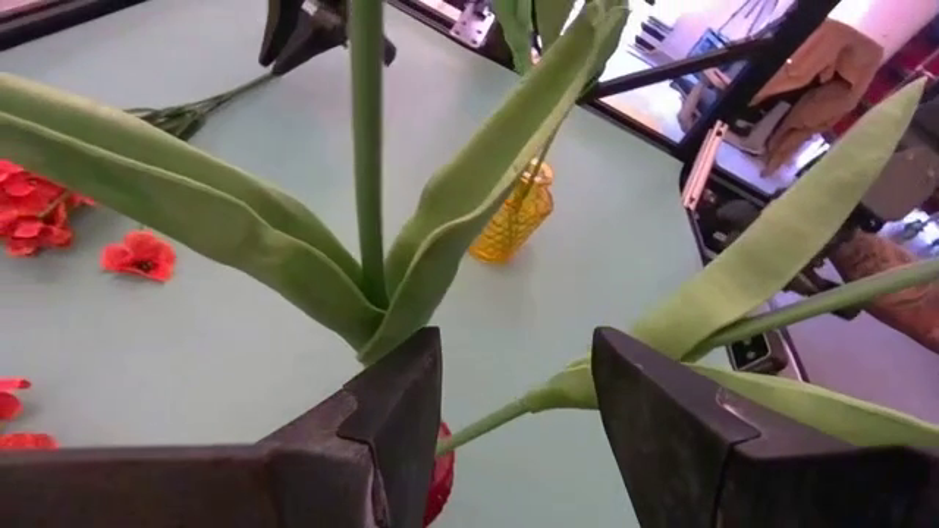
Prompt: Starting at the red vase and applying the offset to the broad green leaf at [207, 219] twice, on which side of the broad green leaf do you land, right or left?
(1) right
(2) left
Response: (2) left

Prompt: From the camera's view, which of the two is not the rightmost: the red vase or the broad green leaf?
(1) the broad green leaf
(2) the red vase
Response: (1) the broad green leaf

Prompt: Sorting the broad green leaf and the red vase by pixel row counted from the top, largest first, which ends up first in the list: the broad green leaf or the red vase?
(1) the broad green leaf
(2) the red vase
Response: (2) the red vase

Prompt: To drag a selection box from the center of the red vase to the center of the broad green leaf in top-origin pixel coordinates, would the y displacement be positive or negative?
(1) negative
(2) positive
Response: (1) negative

